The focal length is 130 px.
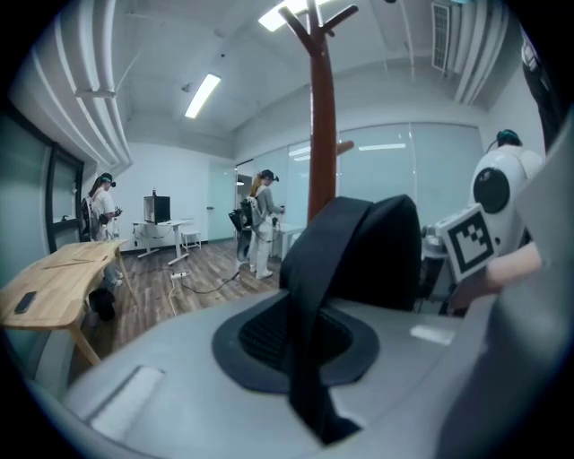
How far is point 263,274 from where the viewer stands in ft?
6.804

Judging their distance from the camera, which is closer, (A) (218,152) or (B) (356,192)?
(B) (356,192)

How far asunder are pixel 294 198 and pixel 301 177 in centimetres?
45.1

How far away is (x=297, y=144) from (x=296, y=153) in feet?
0.665

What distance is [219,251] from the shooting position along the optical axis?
3.244 metres

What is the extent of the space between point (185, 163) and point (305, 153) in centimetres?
311.4

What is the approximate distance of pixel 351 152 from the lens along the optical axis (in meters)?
1.949

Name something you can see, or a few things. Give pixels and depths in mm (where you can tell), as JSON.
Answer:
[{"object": "rack", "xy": [320, 117], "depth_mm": 130}, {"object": "garment", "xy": [363, 255]}]

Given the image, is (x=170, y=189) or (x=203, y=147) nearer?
(x=170, y=189)

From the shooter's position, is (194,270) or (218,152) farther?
(218,152)

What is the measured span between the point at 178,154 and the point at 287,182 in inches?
118.33

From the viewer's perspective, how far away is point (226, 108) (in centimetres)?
249.9

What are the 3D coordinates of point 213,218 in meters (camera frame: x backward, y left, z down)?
(-3.727, 2.243, -0.278)

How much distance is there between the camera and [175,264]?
217.0cm

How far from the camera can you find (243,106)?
2525 mm

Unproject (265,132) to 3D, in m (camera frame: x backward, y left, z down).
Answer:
(-3.076, 0.606, -2.492)

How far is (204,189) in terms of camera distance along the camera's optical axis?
3411 mm

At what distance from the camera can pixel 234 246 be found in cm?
366.2
